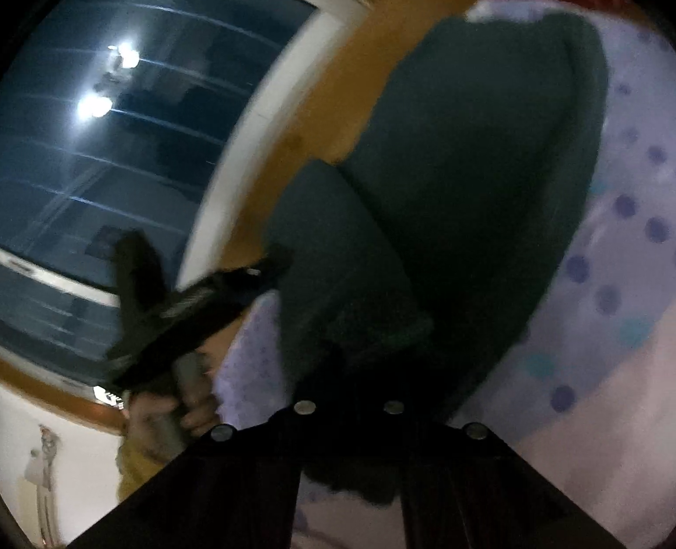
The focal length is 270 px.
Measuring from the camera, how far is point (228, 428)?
72 millimetres

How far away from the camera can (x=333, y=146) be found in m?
0.182

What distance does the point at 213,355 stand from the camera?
0.289 m

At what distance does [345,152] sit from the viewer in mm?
182

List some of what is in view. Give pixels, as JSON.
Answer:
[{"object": "garment", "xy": [471, 165]}, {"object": "dark window", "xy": [98, 165]}]
